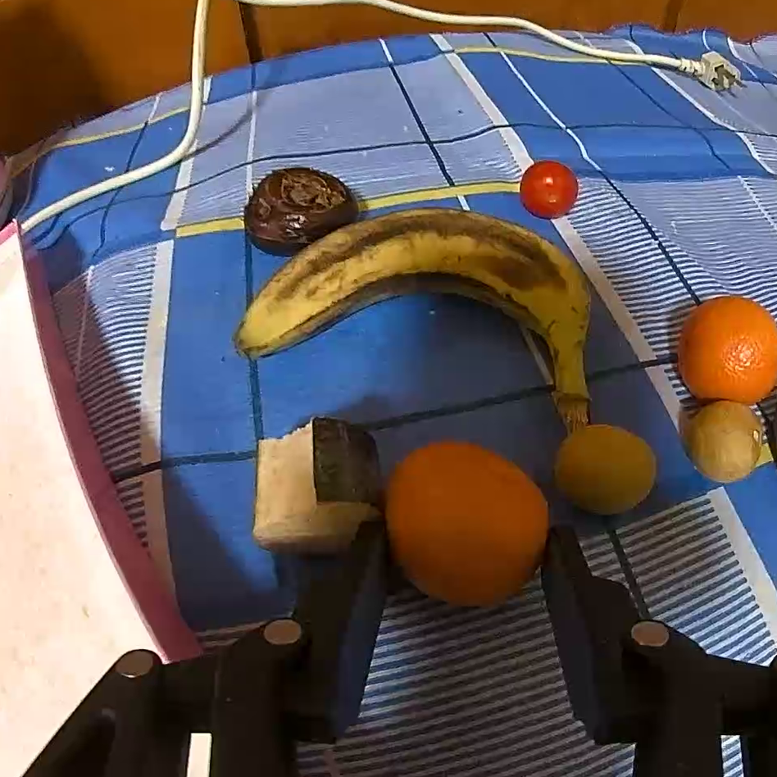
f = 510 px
[request] Assuming the banana and the orange seen at (465, 514) were identical in real size, which would cover more pixels, the banana or the orange seen at (465, 514)?
[reply] the orange
[request] Someone ordered these by distance from the lens, farthest first: the banana, then the orange seen at (465, 514). Is that wrong or correct?
[reply] correct
